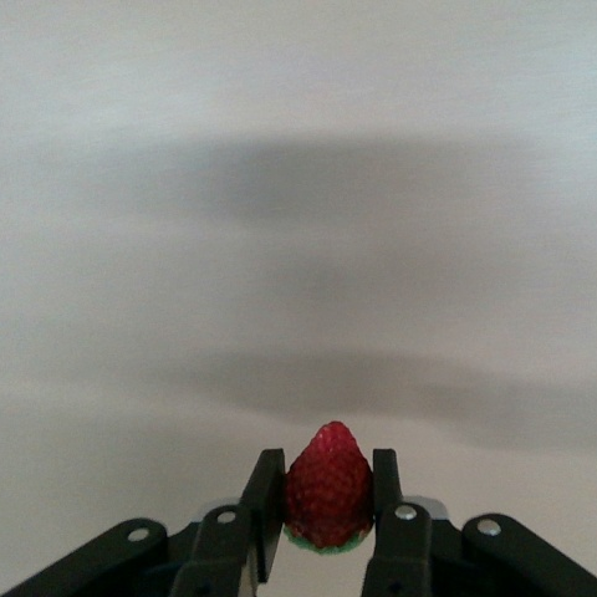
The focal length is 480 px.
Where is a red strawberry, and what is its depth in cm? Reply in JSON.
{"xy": [330, 478], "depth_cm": 13.9}
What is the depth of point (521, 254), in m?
0.189
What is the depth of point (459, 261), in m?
0.195
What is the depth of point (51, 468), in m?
0.277
